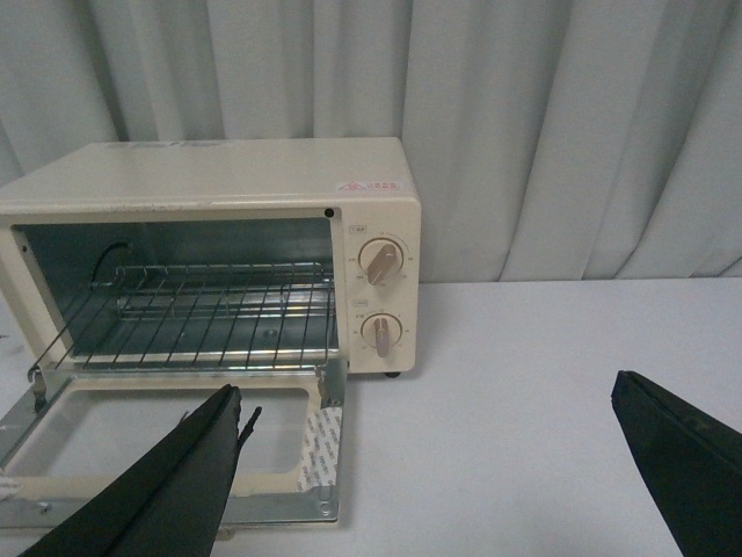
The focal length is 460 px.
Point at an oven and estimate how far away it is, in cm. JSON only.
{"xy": [176, 269], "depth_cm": 56.9}
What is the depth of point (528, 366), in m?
0.499
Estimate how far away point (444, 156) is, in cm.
53.4
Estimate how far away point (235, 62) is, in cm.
47.2
